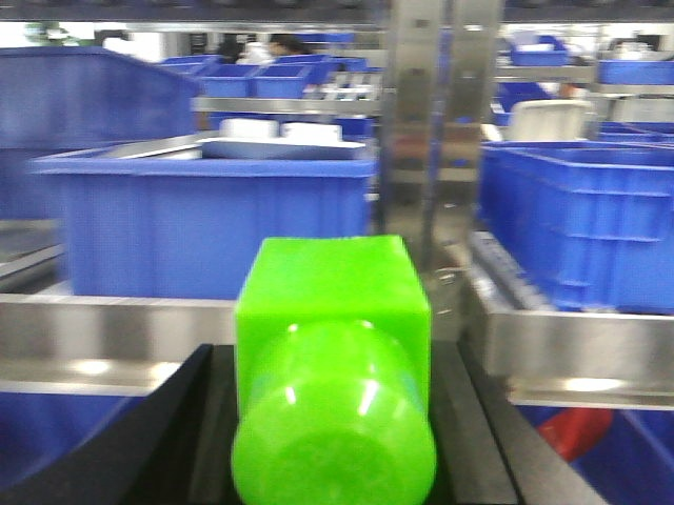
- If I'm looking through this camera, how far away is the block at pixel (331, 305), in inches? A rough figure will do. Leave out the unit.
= 4
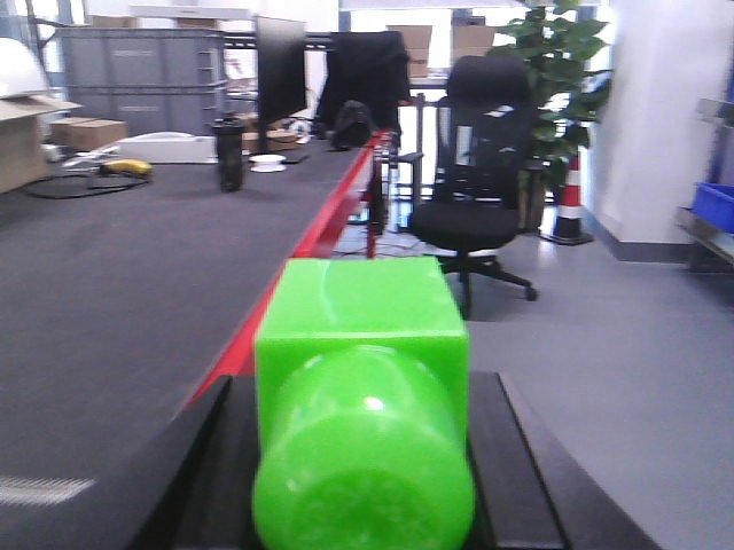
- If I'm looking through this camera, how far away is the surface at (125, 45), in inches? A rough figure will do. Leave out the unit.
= 83
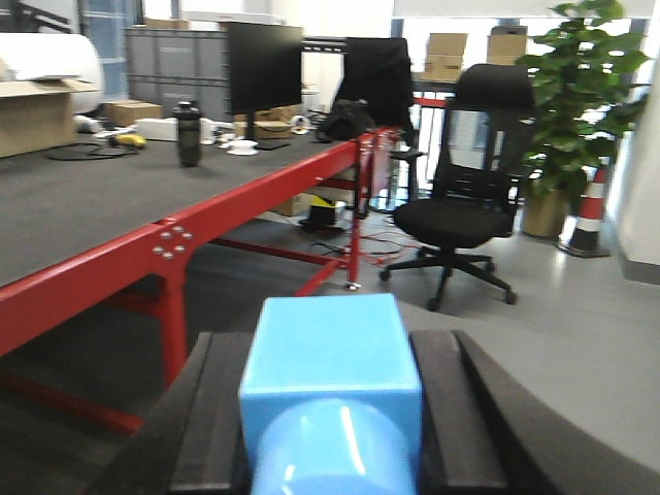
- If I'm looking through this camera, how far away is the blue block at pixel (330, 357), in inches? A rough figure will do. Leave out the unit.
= 4
